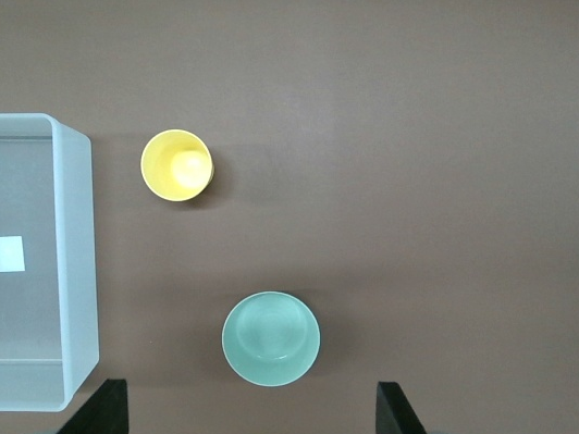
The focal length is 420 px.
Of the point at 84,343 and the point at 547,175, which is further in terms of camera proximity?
the point at 547,175

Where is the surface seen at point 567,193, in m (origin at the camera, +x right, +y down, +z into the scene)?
(0.359, -0.031, 0.548)

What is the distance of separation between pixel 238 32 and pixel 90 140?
229mm

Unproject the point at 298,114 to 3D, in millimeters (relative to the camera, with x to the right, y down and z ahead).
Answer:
(11, -128, 531)

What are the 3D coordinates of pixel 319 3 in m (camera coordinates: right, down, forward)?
(0.036, -0.261, 0.522)

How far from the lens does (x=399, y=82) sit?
1.746 ft

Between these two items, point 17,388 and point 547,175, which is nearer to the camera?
point 17,388

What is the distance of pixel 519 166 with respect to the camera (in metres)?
0.544

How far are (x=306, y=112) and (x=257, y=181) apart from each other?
0.105 m

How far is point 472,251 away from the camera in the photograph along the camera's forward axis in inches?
21.67

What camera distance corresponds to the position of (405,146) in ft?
1.765

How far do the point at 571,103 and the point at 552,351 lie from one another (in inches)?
12.80

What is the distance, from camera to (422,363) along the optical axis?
560 millimetres

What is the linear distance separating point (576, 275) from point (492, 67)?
0.292 meters

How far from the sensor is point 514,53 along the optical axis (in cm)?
53.4

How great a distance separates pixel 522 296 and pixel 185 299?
1.456ft

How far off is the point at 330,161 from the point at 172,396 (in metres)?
0.374

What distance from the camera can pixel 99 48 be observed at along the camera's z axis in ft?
1.701

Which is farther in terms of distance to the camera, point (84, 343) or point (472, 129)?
point (472, 129)

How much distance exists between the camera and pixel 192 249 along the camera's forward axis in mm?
540

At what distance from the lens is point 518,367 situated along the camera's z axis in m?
0.564
